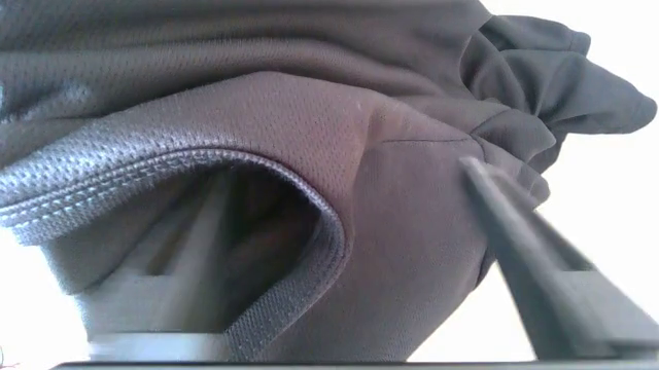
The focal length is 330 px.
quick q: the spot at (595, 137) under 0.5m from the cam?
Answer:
Yes.
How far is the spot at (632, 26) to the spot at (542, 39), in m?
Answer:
Around 0.068m.
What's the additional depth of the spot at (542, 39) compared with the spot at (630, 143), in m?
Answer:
Around 0.045m.
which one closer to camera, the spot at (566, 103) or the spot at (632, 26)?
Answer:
The spot at (632, 26).
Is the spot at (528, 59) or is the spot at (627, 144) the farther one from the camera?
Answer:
The spot at (528, 59).
